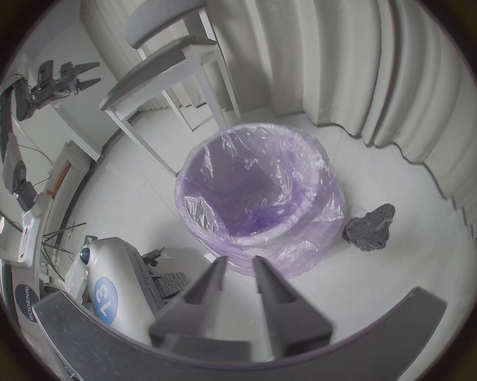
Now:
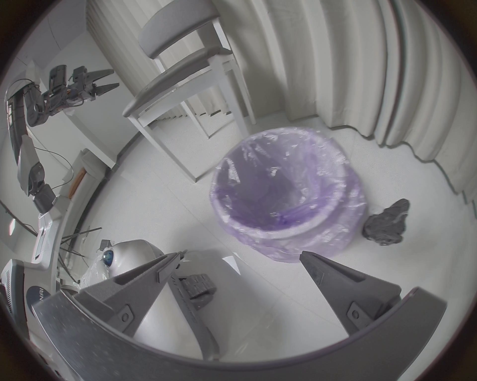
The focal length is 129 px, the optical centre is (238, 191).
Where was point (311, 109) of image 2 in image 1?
[297, 104]
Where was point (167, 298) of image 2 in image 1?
[138, 297]
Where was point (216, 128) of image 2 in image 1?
[200, 121]
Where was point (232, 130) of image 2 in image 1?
[216, 123]
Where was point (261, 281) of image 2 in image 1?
[236, 281]
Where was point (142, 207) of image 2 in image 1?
[123, 202]
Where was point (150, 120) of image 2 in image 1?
[127, 113]
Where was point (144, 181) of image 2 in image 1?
[126, 175]
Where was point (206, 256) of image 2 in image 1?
[183, 254]
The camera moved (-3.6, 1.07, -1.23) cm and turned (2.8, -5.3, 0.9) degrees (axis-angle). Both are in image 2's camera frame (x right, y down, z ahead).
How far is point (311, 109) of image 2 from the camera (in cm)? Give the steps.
Same point in image 1: (297, 104)
Lens distortion: too large to triangulate
Depth by eye ≈ 53.9 cm
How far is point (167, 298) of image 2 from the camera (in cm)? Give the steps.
Same point in image 1: (138, 297)
Lens distortion: too large to triangulate
Depth by eye ≈ 15.7 cm
